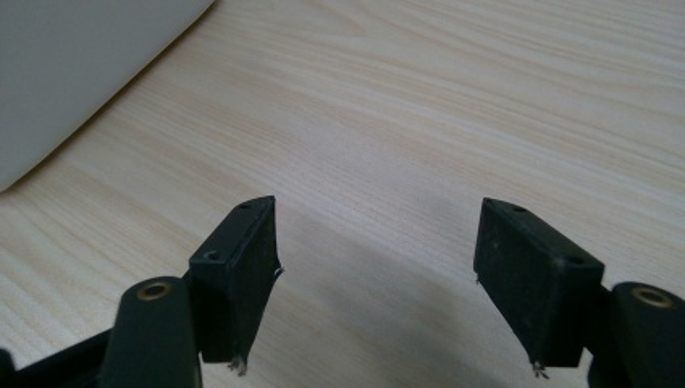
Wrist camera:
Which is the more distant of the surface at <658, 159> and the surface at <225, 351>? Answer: surface at <658, 159>
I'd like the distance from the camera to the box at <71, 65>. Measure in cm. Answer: 15.1
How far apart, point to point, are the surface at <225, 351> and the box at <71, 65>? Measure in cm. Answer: 15.2
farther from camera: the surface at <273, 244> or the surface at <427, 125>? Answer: surface at <427, 125>
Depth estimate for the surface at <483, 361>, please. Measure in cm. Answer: 11.3
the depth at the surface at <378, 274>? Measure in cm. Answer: 12.8
